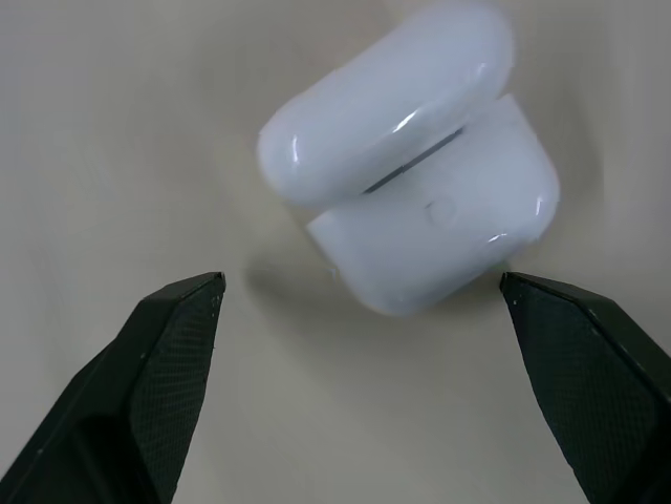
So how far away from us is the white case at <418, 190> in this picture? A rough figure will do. 9 cm
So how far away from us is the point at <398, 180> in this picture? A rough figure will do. 9 cm
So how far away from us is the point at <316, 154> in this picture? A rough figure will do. 8 cm
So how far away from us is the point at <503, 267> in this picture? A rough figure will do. 11 cm
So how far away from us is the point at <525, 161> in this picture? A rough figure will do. 9 cm
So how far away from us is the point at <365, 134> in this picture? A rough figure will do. 8 cm
